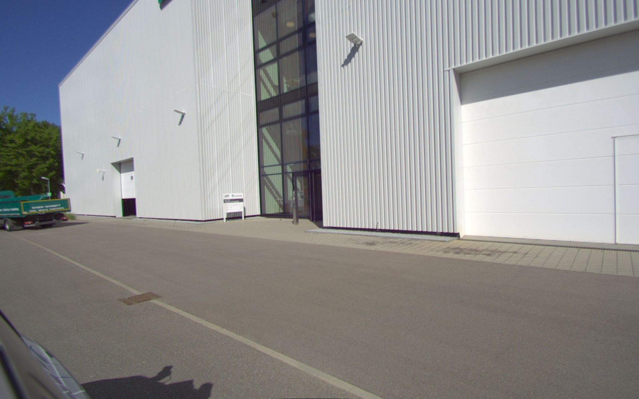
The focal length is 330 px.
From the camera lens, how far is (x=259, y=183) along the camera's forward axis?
20.4 metres

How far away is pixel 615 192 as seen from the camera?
7.10 m

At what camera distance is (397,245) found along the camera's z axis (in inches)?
333

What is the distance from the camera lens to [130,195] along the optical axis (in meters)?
26.1

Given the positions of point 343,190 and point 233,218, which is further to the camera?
point 233,218

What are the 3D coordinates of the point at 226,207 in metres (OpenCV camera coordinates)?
(-4.70, 0.50, 17.73)

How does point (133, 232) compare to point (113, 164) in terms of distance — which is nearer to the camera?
point (133, 232)

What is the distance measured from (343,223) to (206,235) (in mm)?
5515

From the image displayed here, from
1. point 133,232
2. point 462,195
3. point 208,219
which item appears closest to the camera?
point 462,195

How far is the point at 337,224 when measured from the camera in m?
11.4

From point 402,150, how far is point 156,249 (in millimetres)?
8121

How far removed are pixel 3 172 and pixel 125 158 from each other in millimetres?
35339

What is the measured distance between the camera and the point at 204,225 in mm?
17058

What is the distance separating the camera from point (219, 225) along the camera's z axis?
17232mm

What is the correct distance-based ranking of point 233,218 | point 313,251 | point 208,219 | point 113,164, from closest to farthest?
1. point 313,251
2. point 208,219
3. point 233,218
4. point 113,164

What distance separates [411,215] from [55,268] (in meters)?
9.28

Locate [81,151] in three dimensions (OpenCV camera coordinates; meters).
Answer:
(-23.16, -4.50, 32.91)

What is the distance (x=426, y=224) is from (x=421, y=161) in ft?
5.59

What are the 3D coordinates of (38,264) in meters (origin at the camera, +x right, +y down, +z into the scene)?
(-7.13, 1.67, 8.58)

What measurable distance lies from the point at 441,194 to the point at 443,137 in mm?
1490

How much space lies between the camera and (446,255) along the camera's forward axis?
7034 millimetres

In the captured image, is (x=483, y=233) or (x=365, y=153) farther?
(x=365, y=153)

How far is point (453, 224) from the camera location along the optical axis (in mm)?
8779
